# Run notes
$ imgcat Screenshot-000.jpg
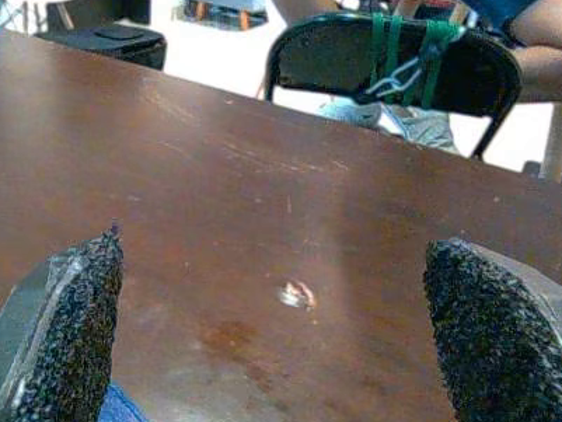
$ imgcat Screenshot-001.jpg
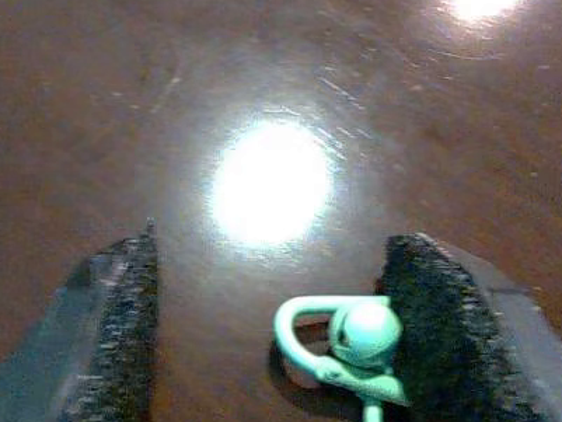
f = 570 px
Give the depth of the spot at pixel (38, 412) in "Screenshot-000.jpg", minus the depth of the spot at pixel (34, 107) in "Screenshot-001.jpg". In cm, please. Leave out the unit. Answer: -6.3
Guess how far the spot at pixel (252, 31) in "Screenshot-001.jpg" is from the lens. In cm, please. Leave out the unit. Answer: 15.0
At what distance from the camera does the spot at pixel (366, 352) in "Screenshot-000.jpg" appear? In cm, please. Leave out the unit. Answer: 31.4
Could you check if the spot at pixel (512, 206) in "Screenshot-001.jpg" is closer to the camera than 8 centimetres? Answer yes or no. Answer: No
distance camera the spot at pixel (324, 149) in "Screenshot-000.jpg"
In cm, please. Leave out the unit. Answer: 53.9
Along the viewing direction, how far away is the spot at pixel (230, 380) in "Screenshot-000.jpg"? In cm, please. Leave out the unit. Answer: 28.4
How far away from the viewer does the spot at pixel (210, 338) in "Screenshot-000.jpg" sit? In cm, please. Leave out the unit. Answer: 30.8
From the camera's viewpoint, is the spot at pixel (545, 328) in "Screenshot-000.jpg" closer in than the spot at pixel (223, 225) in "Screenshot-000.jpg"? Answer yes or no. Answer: Yes
